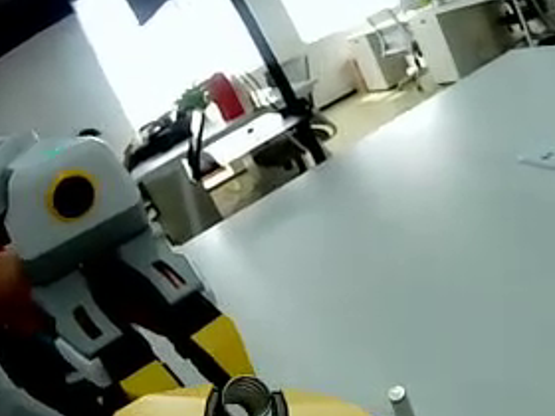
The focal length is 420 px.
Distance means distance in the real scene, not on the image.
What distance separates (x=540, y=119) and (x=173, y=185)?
75.55 inches

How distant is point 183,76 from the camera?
13.770ft

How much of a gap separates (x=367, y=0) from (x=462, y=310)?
5.08m

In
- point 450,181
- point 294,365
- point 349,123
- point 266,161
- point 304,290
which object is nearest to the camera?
point 294,365

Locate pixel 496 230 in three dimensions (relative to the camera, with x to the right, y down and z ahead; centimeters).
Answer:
(24.5, 2.7, 42.5)

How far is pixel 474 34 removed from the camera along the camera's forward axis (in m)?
3.52

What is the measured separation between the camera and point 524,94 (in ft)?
2.37

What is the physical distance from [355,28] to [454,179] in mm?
4654

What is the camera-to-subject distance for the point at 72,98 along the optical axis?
154.27 inches

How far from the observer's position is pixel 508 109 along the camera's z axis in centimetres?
69.3

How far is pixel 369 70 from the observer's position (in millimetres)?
4563

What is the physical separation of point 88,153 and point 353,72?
4987 mm

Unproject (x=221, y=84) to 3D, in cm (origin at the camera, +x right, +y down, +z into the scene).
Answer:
(-32.2, -72.2, 236.1)

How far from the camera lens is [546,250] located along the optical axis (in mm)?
355

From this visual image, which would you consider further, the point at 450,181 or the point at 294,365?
the point at 450,181

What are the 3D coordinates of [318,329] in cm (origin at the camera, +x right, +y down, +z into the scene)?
(4.4, 12.6, 42.3)

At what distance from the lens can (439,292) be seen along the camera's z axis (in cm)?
39.0

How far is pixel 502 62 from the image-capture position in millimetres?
982

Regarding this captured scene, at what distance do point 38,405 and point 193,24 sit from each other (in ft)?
14.44

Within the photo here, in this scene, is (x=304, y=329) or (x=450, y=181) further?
(x=450, y=181)

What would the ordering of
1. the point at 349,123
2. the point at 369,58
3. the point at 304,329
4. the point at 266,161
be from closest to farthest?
the point at 304,329 → the point at 266,161 → the point at 349,123 → the point at 369,58

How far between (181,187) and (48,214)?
206.5 cm

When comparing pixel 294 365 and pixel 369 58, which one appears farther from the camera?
pixel 369 58
